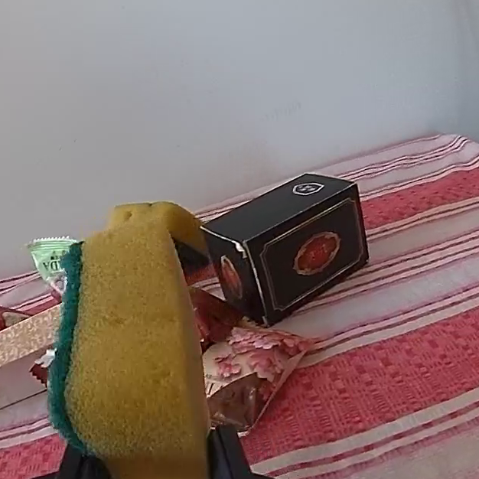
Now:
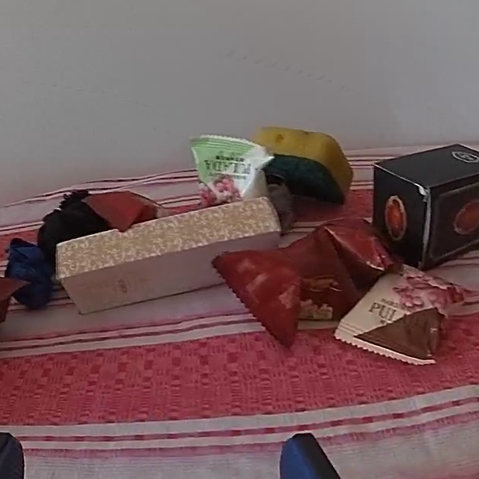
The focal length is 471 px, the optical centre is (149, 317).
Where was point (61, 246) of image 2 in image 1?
out of view
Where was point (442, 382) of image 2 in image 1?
[264, 452]
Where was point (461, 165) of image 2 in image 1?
[298, 201]
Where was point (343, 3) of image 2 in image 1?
[189, 51]
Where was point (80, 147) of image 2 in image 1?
out of view
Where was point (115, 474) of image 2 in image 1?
out of view
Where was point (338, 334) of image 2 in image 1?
hidden
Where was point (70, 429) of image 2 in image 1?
out of view
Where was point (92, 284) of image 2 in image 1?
out of view
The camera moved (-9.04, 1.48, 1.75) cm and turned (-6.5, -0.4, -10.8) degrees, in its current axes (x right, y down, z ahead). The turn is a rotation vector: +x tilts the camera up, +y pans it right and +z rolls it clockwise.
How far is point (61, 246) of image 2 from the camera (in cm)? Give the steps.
Match in image 1: out of view, so can't triangulate
Depth ≈ 25.7 cm
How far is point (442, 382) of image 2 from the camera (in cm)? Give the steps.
Match in image 1: (264, 452)
Lens distortion: too large to triangulate
Depth ≈ 18.1 cm
